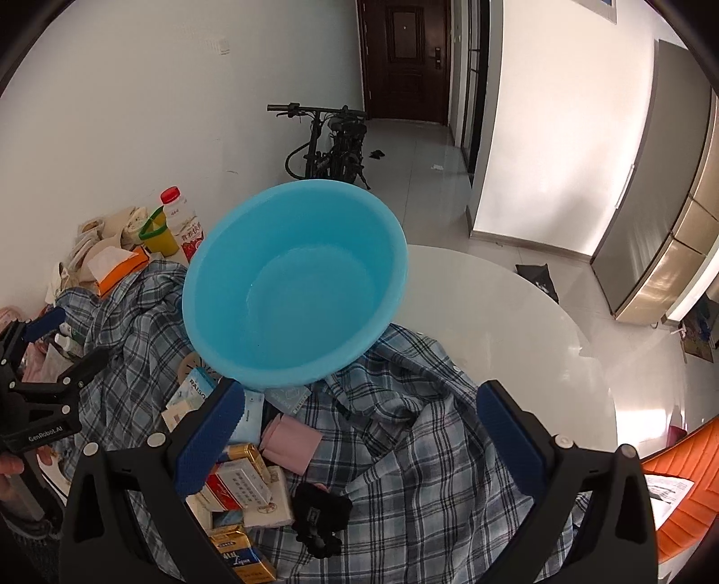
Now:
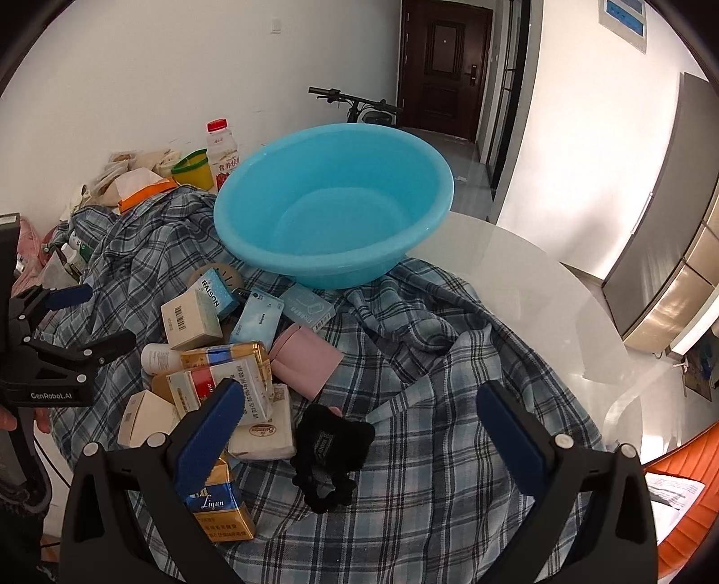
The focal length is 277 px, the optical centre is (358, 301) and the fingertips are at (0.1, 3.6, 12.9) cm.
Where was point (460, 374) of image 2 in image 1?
[423, 446]
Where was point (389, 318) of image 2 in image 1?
[357, 399]
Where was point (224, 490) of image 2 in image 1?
[248, 551]
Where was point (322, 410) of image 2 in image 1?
[310, 489]
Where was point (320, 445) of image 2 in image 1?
[311, 516]
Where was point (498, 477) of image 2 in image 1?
[461, 522]
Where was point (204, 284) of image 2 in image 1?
[192, 382]
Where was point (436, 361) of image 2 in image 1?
[402, 434]
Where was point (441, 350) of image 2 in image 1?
[407, 422]
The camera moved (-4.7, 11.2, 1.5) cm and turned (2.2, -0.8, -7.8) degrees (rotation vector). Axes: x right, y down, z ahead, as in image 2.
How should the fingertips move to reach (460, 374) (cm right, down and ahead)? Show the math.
In image 1: (423, 446)
Lens distortion: too large to triangulate
Depth ≈ 25.7 cm
Right of the camera ≈ 10.3 cm
Down from the camera ≈ 7.3 cm
From the fingertips = (right, down, depth) - fingertips = (10.3, 7.3, 25.7) - (0.1, 3.6, 12.9) = (10.2, 3.7, 12.8) cm
Between the fingers? no
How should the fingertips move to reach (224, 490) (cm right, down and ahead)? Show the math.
In image 1: (248, 551)
Lens distortion: too large to triangulate
Depth ≈ 16.9 cm
Right of the camera ≈ -11.0 cm
Down from the camera ≈ 15.6 cm
From the fingertips = (right, down, depth) - fingertips = (-11.0, 15.6, 16.9) - (0.1, 3.6, 12.9) = (-11.1, 12.0, 4.0) cm
Between the fingers? no
